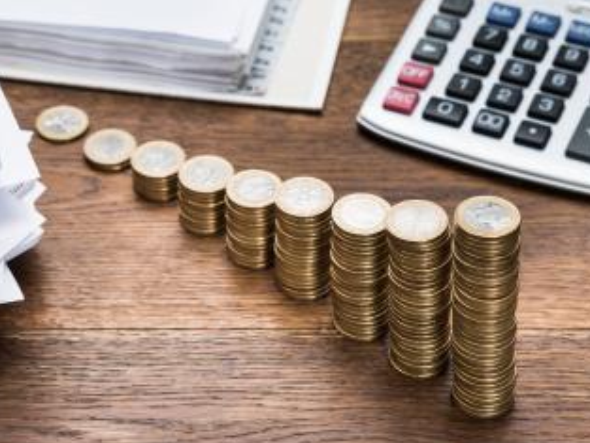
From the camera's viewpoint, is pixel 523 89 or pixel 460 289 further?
pixel 523 89

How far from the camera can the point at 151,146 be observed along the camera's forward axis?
3.15 ft

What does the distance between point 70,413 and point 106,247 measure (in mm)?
122

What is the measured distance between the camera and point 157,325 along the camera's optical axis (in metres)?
0.87

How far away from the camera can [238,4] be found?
101cm

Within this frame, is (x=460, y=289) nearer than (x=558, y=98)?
Yes

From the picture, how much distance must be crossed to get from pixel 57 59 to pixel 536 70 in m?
0.30

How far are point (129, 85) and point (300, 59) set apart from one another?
0.11 metres

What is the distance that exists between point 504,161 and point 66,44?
28 centimetres

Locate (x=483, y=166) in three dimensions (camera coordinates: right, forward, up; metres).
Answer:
(0.11, 0.95, 0.03)

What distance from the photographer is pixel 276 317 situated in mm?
877

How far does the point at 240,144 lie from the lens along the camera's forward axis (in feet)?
3.20

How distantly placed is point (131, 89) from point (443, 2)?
0.66ft

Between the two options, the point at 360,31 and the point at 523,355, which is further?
the point at 360,31

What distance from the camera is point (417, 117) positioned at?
38.0 inches

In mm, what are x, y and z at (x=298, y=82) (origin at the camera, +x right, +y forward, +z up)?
(2, 1016, 86)

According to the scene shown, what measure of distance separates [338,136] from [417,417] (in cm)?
22

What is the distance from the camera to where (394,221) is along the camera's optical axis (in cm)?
78

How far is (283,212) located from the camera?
33.6 inches

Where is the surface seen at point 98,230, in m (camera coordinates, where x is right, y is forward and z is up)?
(-0.11, 0.93, -0.01)

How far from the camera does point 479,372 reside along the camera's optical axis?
804mm
